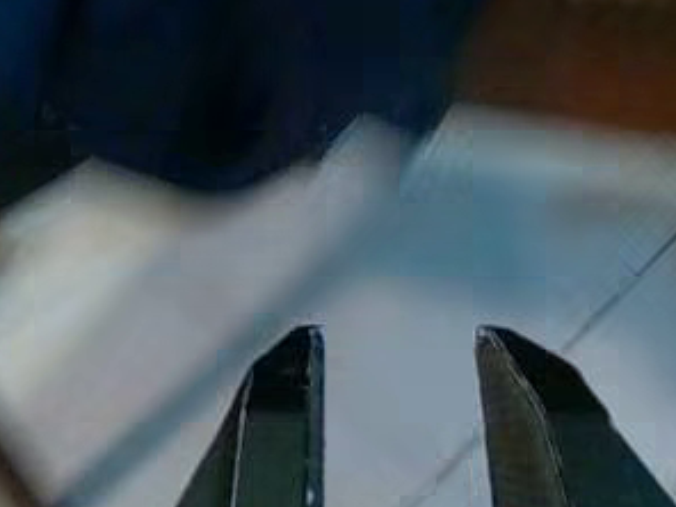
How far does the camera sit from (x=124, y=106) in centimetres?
29.1

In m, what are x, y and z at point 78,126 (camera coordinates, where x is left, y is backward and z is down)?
(0.085, -0.300, -0.041)

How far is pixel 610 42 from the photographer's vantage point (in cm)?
25.6

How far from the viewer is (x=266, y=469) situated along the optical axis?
0.265 feet

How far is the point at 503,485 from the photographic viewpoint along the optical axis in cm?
9.8

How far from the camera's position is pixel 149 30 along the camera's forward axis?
0.27 m

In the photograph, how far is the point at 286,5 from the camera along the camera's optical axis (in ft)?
0.86

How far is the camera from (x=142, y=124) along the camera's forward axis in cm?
29.5

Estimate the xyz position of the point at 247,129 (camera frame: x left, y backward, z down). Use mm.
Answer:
(29, -292, -39)

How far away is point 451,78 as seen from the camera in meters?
0.27

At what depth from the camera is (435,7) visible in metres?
0.26

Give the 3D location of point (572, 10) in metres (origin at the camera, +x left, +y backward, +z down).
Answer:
(-0.063, -0.250, -0.066)

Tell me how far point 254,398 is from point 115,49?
0.696 ft
